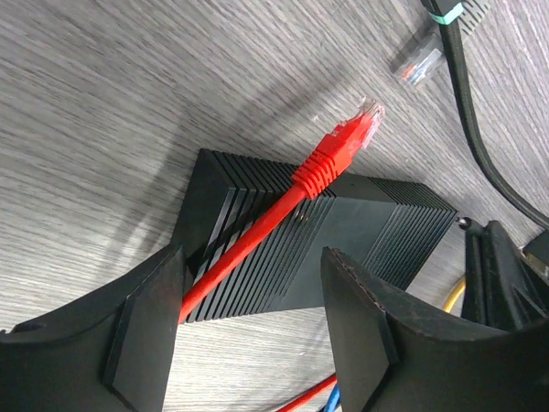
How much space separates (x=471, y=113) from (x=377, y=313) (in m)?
0.133

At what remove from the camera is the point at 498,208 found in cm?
29.0

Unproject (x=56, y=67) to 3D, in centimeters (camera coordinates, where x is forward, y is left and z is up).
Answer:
(11.1, 6.3, 4.0)

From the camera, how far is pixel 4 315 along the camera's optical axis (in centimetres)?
15.0

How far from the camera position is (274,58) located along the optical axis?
0.141m

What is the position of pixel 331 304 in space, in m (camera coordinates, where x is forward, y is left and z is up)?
(0.123, -0.018, -0.030)

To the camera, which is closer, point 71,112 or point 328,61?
point 71,112

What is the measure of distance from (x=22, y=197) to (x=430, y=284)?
28.2 cm

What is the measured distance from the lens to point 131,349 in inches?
3.30

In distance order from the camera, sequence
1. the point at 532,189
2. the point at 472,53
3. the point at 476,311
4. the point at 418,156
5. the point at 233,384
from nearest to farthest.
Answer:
the point at 472,53
the point at 418,156
the point at 476,311
the point at 233,384
the point at 532,189

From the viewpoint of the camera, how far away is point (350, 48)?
0.504 ft

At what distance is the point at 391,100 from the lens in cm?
17.9

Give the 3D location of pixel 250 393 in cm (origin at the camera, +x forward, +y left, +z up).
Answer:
(27.8, 1.7, -13.2)

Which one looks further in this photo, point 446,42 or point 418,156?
point 418,156

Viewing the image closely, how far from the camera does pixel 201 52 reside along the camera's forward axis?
5.03 inches

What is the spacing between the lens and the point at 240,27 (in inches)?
5.08

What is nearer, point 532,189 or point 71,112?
point 71,112

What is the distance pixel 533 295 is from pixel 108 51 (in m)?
0.270

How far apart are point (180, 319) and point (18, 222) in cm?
6.5

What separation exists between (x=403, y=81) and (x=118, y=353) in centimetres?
14.8

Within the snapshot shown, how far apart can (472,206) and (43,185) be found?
253 mm

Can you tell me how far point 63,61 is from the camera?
111 mm

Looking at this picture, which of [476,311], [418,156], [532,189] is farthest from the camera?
[532,189]
